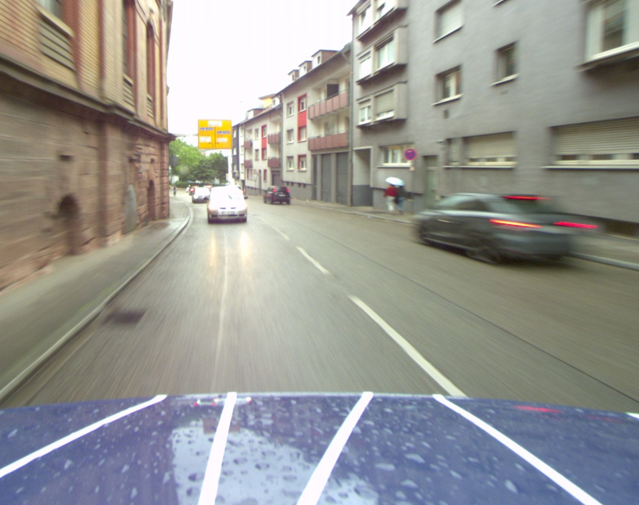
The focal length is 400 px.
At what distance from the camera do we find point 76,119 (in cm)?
671

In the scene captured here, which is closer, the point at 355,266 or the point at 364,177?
the point at 355,266

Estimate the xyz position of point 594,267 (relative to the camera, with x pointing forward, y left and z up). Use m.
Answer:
(7.31, -4.03, -0.14)

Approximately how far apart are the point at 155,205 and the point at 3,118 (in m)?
11.0

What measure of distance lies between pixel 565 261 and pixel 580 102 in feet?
22.4

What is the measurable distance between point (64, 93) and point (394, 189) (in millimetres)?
16161

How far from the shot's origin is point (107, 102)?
319 inches

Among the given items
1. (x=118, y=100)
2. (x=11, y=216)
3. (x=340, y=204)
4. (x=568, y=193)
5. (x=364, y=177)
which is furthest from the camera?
(x=340, y=204)

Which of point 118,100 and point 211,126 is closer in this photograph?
point 118,100

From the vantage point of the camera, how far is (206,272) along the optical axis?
775 centimetres

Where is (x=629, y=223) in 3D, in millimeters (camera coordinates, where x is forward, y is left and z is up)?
(11033, -6867, 806)

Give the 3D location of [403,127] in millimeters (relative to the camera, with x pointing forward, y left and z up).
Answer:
(21159, -4041, 6384)

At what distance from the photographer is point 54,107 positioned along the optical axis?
5765mm

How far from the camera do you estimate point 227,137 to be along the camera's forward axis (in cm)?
3826

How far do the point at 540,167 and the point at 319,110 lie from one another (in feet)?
71.6

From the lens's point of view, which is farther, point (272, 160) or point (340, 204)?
point (272, 160)

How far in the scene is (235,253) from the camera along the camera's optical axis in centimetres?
986

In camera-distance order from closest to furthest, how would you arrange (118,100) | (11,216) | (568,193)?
(11,216) < (118,100) < (568,193)

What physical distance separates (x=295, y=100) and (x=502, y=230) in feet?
111

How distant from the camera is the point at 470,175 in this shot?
16634 mm

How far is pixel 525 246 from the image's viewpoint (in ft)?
25.0

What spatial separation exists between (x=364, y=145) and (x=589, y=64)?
1501cm

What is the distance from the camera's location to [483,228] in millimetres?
8534
